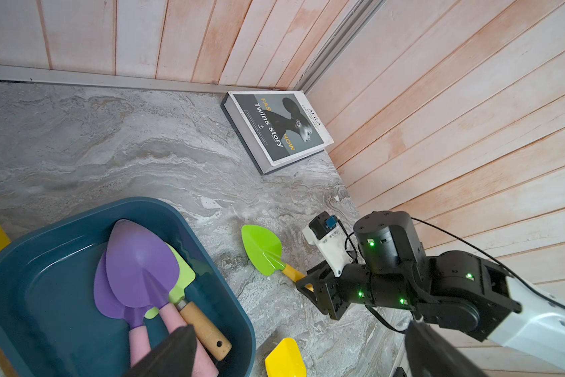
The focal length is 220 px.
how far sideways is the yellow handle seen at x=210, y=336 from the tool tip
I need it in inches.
4.6 in to the left
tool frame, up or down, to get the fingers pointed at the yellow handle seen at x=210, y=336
down
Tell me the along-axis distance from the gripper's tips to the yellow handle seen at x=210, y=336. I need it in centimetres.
12.5 cm
